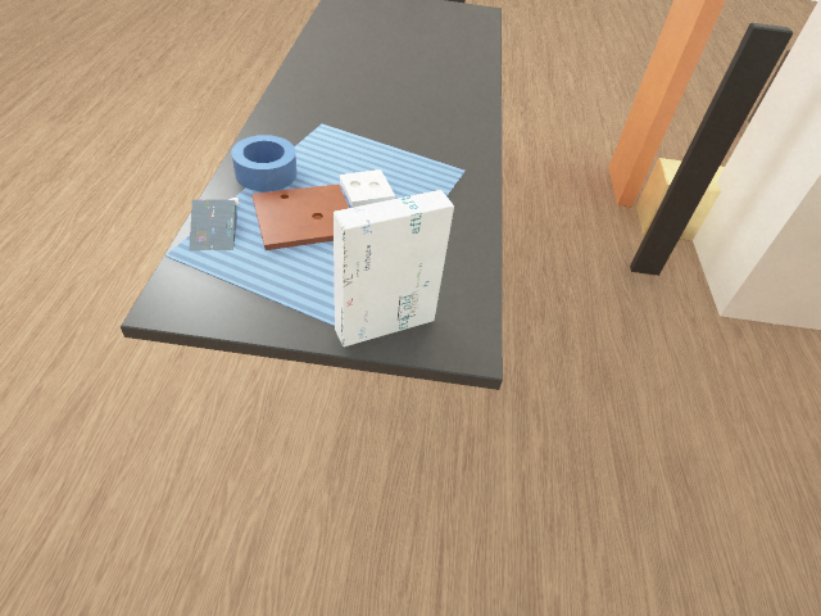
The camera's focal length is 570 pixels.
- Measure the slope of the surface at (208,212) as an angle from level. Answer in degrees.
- about 21°
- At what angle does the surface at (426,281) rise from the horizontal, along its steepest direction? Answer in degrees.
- about 90°
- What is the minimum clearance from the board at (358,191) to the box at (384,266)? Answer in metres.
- about 0.261 m
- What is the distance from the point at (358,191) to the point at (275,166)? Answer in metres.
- about 0.156 m
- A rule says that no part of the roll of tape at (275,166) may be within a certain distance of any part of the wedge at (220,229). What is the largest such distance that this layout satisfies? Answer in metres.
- about 0.077 m
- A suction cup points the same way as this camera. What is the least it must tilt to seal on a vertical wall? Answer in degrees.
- about 47°
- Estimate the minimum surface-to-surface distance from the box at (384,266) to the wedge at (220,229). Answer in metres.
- about 0.240 m
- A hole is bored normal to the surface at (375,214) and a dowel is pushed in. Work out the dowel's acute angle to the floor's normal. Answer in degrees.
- about 1°
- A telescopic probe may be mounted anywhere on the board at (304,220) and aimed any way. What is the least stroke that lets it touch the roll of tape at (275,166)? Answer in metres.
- about 0.018 m
